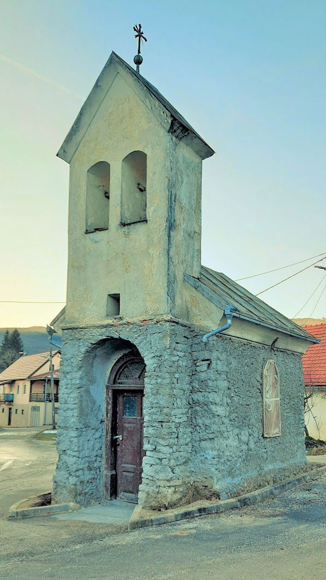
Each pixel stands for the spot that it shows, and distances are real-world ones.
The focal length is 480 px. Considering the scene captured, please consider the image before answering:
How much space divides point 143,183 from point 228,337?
3991mm

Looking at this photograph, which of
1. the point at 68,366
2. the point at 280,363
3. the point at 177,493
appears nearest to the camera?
the point at 177,493

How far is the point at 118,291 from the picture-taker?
31.6 ft

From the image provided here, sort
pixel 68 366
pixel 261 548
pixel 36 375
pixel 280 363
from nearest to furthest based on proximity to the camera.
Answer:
pixel 261 548, pixel 68 366, pixel 280 363, pixel 36 375

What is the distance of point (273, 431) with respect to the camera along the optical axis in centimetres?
1106

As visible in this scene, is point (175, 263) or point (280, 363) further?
point (280, 363)

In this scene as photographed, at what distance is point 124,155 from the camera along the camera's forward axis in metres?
10.0

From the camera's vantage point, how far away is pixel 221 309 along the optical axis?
9064 mm

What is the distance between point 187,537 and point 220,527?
0.77 meters

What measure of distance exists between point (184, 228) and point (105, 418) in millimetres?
4348

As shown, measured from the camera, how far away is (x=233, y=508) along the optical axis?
863cm

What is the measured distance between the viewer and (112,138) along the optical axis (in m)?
10.3

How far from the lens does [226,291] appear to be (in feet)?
37.3

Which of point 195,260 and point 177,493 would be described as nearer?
point 177,493

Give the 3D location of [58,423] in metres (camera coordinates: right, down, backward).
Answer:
(-2.20, 2.80, -10.03)

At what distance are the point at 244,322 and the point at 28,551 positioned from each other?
18.6 ft

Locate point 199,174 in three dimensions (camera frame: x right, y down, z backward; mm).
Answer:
(806, -2533, -10520)

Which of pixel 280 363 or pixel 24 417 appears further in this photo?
pixel 24 417

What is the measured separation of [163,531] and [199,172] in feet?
23.3

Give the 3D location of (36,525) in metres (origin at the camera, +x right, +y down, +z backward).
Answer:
(-2.19, 4.07, -8.28)

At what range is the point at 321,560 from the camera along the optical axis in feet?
19.8

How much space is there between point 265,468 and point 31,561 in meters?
5.81

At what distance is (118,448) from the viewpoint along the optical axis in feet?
33.4
